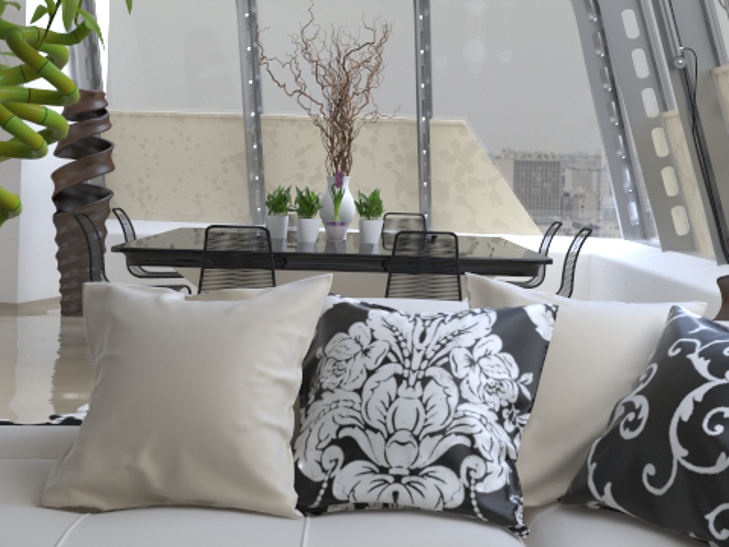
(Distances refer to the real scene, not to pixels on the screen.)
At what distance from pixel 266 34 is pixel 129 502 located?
9.34 meters

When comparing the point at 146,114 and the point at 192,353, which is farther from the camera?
the point at 146,114

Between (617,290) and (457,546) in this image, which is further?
(617,290)

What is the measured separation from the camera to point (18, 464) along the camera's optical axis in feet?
10.6

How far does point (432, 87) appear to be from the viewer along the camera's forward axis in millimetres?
11701

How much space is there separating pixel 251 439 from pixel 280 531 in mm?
220

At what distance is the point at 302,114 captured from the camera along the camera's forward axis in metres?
12.1

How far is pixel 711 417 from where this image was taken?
2.66 metres

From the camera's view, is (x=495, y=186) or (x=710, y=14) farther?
(x=495, y=186)

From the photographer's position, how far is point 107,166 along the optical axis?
11.0 metres

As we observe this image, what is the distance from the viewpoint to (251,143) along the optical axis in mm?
12067

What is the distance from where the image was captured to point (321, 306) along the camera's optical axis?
3062mm

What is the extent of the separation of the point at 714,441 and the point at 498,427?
483mm

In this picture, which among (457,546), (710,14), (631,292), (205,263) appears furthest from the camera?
(631,292)

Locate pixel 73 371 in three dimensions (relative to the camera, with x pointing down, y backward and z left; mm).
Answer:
(565, -8096, 1688)

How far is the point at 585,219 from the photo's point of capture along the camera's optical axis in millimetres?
11775

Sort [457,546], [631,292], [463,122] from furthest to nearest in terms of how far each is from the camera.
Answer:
[463,122], [631,292], [457,546]

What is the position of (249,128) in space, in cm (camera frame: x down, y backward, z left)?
(-129, -1201, 101)

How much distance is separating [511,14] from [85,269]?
409 cm

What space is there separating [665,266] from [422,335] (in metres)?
6.19

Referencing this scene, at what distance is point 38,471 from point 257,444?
61 cm

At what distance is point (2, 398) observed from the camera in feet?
23.3

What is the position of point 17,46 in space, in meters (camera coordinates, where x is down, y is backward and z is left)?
(-0.23, -1.38, 0.35)
